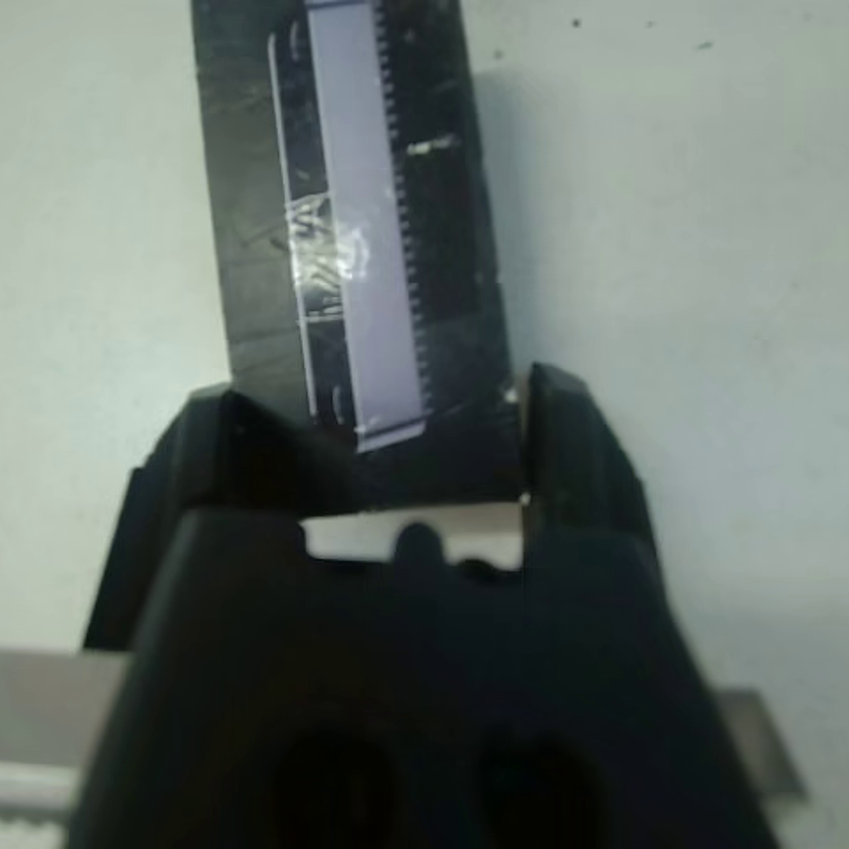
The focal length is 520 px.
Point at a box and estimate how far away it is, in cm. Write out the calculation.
Position in the image: (351, 213)
Edge pixels: (220, 267), (490, 232)
Apparent size = √((490 − 220)² + (267 − 232)²) = 272 px
True size ≈ 5.2 cm
Depth = focal length × true size ÷ apparent size = 520 × 5.2 ÷ 272 = 9.9 cm
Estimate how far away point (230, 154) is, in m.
0.10
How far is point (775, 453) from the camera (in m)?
0.10
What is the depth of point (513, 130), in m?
0.13
